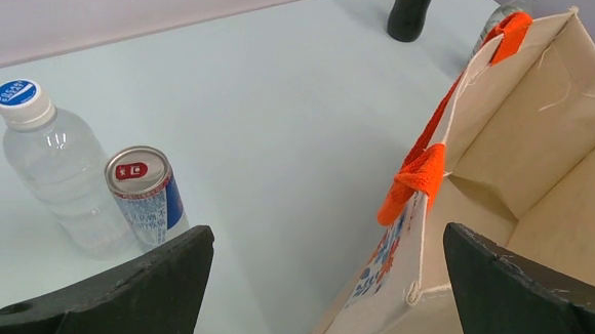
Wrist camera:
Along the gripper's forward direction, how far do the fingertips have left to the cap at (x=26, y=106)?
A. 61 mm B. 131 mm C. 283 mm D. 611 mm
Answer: B. 131 mm
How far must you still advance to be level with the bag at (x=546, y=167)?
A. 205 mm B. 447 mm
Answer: A. 205 mm
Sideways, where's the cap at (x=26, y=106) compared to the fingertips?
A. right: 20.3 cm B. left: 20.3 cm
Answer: B. left: 20.3 cm
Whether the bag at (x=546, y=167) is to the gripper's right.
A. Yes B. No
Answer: A. Yes
